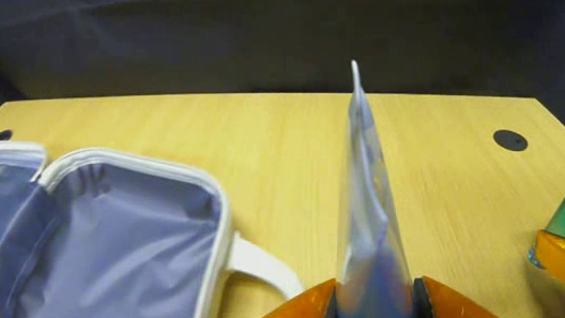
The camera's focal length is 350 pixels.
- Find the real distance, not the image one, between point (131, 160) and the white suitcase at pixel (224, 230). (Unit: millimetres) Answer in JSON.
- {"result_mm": 139}
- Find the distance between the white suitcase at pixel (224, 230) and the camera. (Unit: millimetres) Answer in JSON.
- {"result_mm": 247}
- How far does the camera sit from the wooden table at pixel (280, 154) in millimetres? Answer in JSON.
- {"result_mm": 416}
